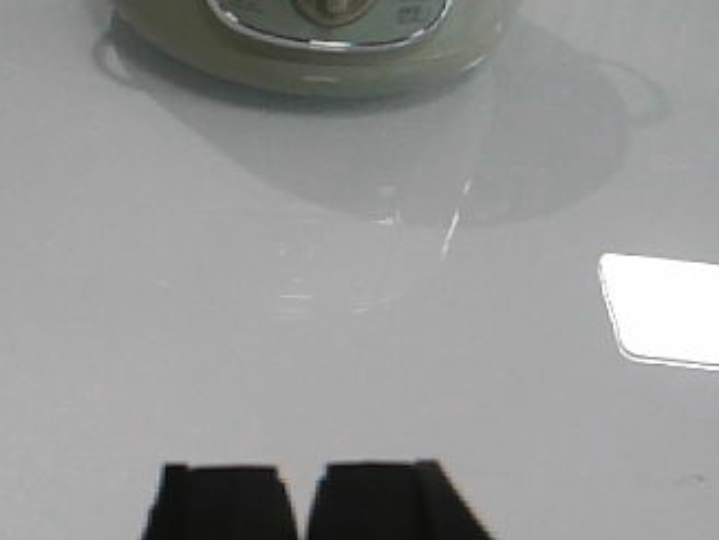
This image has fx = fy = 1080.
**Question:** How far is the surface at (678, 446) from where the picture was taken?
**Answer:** Approximately 433mm.

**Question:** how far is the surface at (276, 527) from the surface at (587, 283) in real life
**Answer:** Approximately 413mm.

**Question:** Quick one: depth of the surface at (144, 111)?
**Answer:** Approximately 557mm.

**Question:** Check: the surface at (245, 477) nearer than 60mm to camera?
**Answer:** No.

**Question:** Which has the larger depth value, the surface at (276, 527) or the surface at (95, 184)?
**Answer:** The surface at (95, 184).

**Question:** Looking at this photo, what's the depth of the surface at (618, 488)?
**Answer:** Approximately 411mm.

